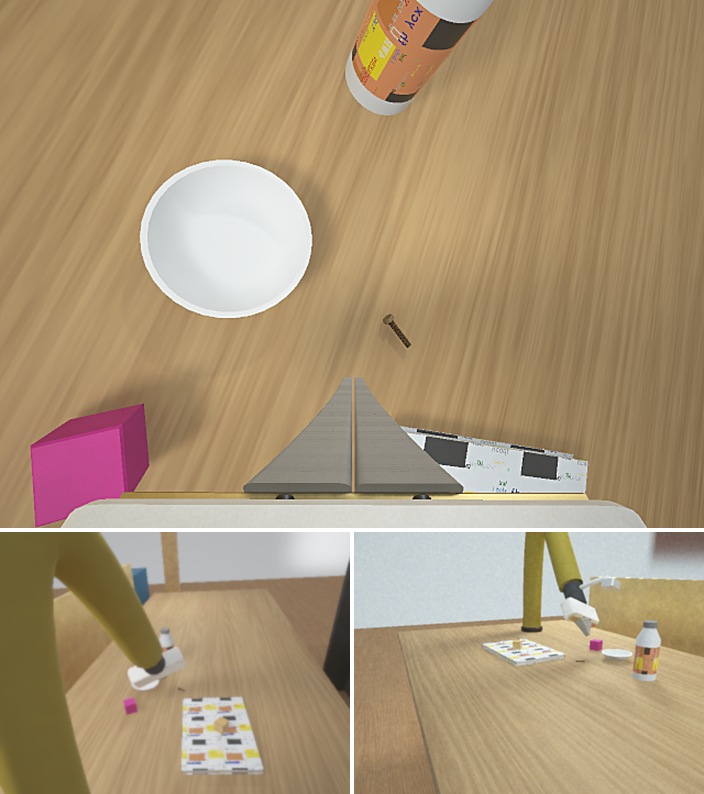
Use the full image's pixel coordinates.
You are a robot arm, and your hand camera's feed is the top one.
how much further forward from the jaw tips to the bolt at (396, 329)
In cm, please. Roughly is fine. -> roughly 7 centimetres
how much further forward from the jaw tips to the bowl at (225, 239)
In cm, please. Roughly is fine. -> roughly 7 centimetres
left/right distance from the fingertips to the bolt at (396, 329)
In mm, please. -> right by 28 millimetres
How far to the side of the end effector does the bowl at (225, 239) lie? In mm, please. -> left by 71 millimetres
